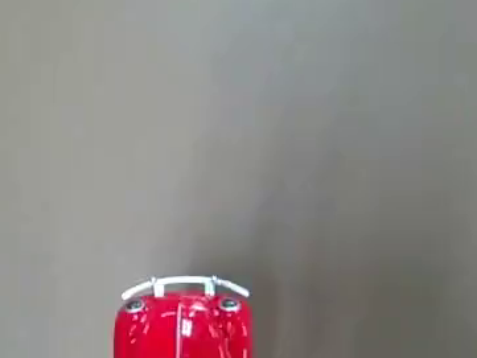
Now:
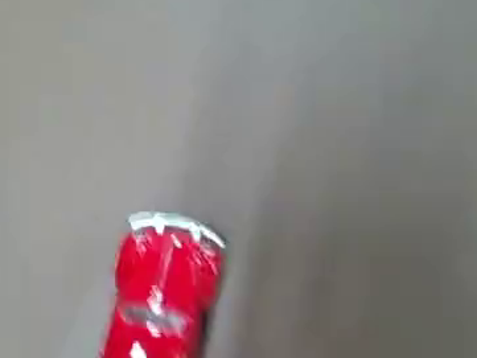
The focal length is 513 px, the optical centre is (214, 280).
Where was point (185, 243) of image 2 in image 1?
moved
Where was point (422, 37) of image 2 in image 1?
[450, 40]
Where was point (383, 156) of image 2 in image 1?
[424, 149]
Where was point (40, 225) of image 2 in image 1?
[104, 232]
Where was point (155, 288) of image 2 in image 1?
moved
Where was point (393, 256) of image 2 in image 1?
[440, 242]
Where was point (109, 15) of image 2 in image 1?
[161, 37]
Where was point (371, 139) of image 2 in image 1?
[411, 134]
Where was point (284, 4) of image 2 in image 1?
[321, 18]
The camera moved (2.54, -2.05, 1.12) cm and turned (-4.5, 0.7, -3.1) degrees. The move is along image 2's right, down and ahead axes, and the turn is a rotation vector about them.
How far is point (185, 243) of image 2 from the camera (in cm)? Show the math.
Match in image 1: it moved, so can't triangulate
Estimated depth ≈ 20.6 cm
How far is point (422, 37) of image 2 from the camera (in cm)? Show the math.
Match in image 1: (450, 40)
Lens distortion: small
Without the rotation = (450, 40) rotated by (4.5, -0.7, 3.1) degrees = (466, 4)
Disparity in x = 466 - 422 = 44 px
Pixels from centre = 466 - 214 = 252 px
Depth = (focal length · move right - pixels from centre · move ahead) / disparity = (513 · 2.54 - 252 · 1.12) / 44 = (1303.02 - 282.24) / 44 = 1020.78 / 44 = 23.2 cm
